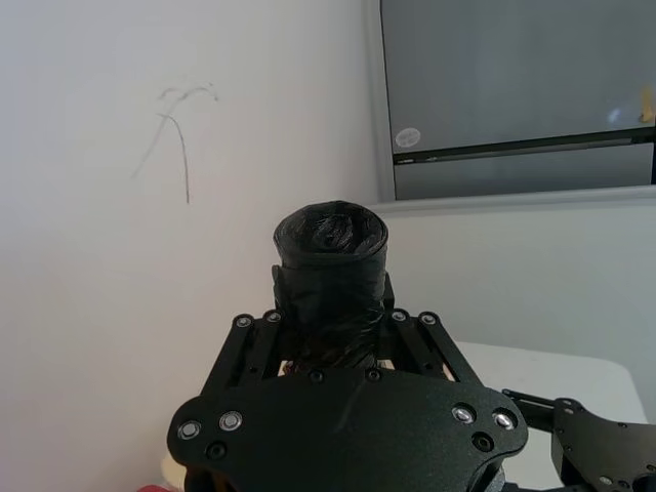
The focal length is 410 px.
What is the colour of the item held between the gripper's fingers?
The item held by the gripper is black.

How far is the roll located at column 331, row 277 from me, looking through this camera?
14.4 cm.

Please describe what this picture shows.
The picture shows a gripper holding a roll of shiny plastic in front of a pale wall with thin scribbled lines, with a framed grey panel at the upper right.

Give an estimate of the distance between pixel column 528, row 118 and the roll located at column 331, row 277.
101.8 cm.

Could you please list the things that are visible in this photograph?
In view are a gripper, a roll of thin plastic, a wall with pencil-like marks, a framed grey panel, a white surface and part of another mechanical device.

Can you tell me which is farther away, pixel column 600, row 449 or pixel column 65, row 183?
Pixel column 65, row 183.

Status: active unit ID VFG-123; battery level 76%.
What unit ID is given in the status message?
The unit ID given is VFG-123.

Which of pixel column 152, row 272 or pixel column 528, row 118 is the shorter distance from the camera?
Pixel column 152, row 272.

